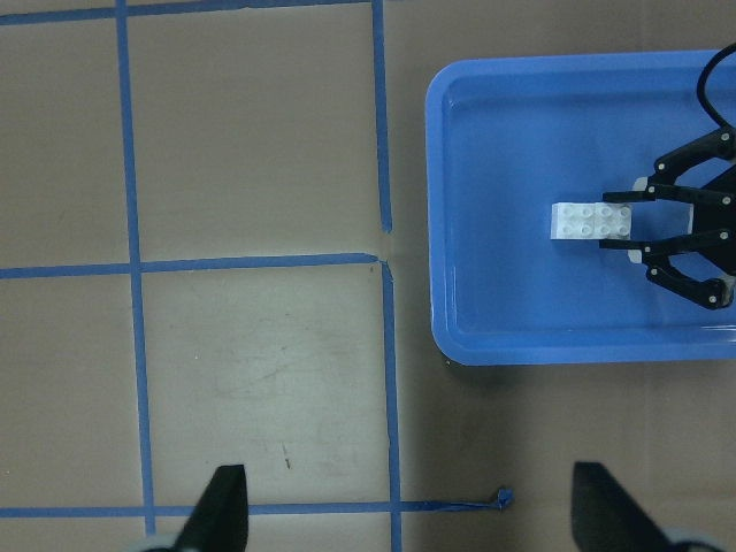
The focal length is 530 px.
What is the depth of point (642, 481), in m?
0.500
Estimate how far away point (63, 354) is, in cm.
51.9
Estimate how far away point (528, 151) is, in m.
0.490
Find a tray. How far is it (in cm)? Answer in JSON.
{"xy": [530, 132], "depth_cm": 48.9}
